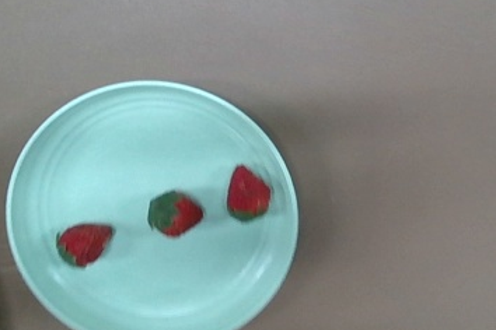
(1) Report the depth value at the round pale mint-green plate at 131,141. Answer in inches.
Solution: roughly 15 in
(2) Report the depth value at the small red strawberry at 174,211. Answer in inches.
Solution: roughly 14 in
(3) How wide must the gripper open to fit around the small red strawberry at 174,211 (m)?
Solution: roughly 0.03 m
